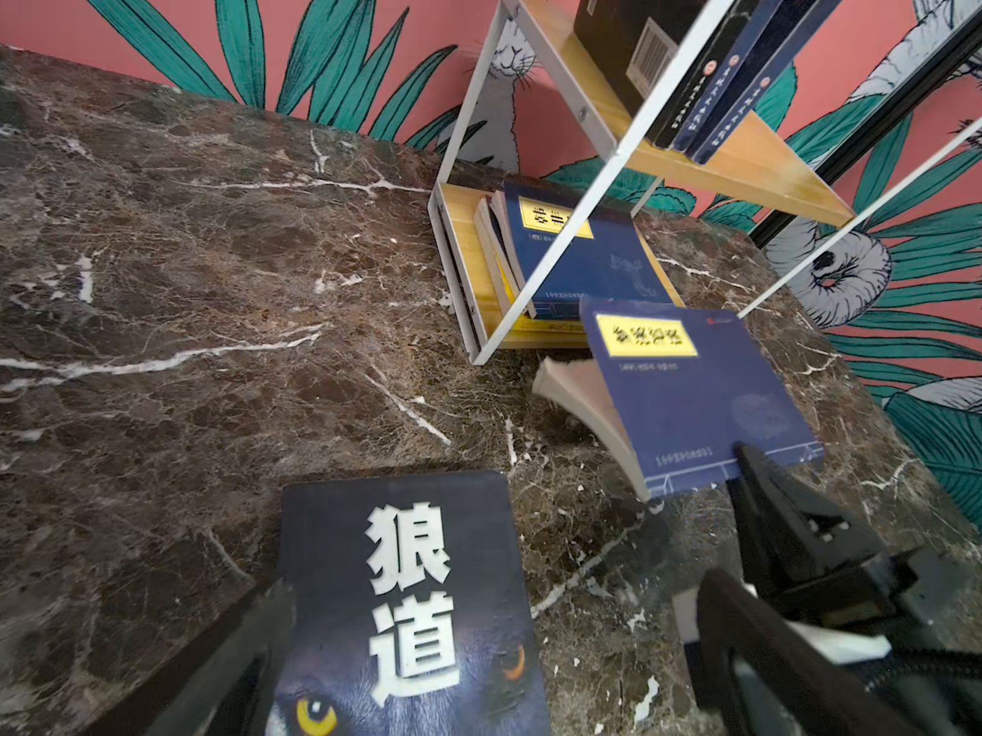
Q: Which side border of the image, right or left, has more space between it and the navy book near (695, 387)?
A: left
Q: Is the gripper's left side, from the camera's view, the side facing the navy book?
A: no
